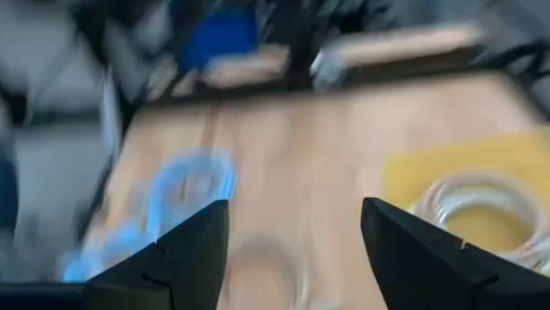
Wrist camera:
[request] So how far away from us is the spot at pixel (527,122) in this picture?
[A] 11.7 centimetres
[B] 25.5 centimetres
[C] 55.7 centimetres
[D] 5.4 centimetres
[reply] C
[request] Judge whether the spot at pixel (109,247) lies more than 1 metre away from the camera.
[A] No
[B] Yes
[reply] A
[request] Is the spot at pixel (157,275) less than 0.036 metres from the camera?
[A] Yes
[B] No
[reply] B
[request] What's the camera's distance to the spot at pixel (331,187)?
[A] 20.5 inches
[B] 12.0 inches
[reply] A
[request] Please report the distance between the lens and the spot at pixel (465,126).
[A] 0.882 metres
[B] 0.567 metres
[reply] B
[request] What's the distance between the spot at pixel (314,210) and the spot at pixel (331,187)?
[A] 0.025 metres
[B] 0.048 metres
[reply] B
